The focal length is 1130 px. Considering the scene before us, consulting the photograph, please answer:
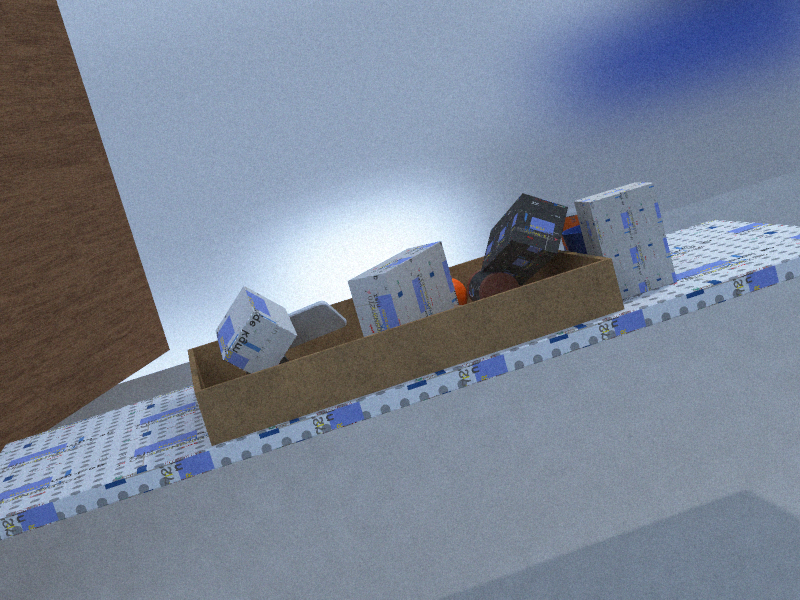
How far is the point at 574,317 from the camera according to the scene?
61.95 inches

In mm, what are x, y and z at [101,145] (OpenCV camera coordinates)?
(-1730, -895, 6547)

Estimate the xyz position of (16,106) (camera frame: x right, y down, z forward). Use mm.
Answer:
(-1953, -985, 5753)

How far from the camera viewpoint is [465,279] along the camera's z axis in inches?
76.45

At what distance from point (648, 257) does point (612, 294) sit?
0.364 ft

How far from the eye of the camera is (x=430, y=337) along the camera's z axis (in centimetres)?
153.3

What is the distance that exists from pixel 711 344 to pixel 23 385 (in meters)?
3.208

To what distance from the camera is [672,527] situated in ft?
7.555

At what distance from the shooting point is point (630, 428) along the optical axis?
2.979 meters

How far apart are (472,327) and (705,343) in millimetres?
2213

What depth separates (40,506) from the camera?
1.444 m

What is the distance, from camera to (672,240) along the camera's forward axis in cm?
201.8

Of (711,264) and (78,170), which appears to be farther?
(78,170)

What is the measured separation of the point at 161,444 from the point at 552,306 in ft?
1.898

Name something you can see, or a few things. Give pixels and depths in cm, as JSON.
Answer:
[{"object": "box", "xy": [255, 332], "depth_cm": 154.6}]

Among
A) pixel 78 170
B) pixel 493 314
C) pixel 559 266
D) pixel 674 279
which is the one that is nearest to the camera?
pixel 493 314

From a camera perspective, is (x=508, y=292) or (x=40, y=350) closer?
(x=508, y=292)

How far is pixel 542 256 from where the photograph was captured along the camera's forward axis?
1.669 metres
